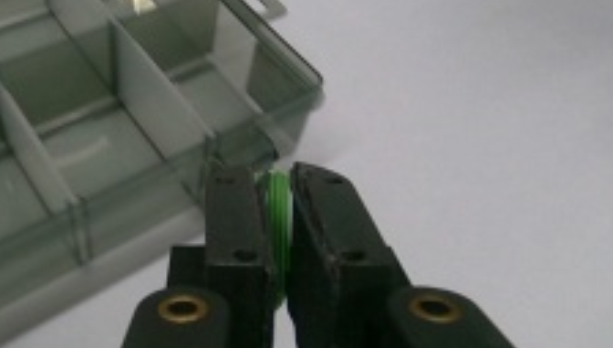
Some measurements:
Question: Could you estimate how far point [573, 130] is from the camera?
Answer: 291 mm

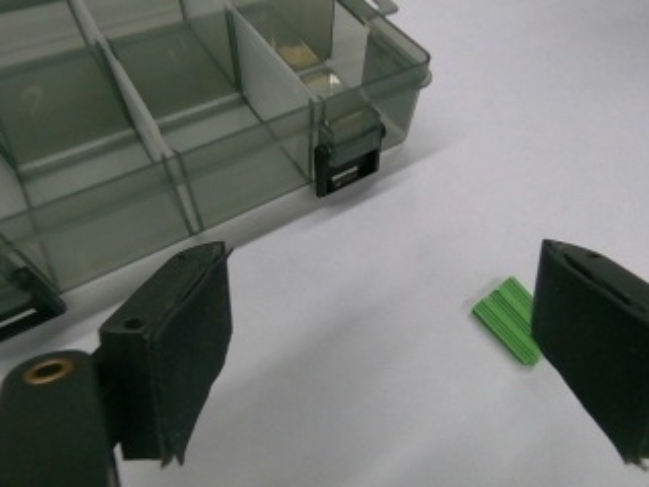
Question: Could you estimate how far the small green ribbed block near [510, 317] is from the camera?
Answer: 145 mm

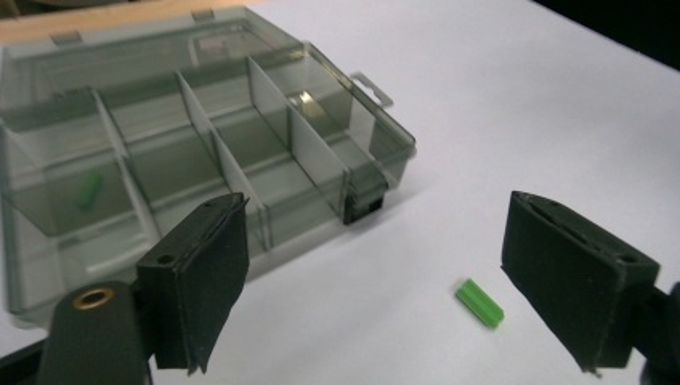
Question: Could you estimate how far the box near [89, 193] is from the camera?
Answer: 175 mm

